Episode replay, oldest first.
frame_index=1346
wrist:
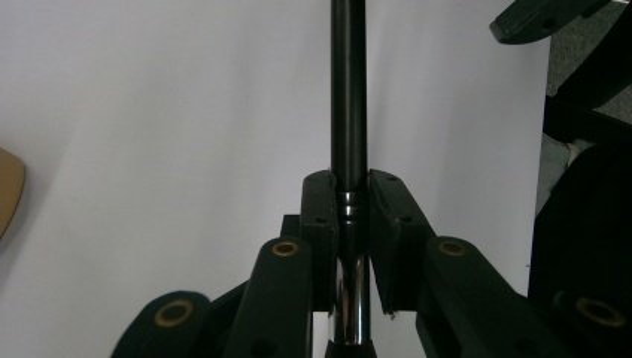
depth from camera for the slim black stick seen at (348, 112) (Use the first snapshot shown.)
8.7 cm

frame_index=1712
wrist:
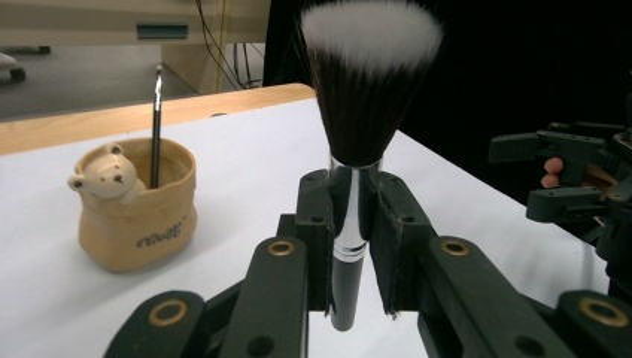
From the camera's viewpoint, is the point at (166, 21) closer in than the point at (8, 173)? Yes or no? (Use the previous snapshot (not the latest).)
no

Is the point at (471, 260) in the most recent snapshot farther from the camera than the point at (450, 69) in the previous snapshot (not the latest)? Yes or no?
no

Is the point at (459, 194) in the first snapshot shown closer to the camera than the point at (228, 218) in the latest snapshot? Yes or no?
yes

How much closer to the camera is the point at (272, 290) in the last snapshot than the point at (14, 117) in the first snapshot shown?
15.3 cm

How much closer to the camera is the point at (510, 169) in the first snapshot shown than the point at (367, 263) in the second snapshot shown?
11.0 cm

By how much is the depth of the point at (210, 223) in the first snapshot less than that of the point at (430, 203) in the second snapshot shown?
22.7 cm

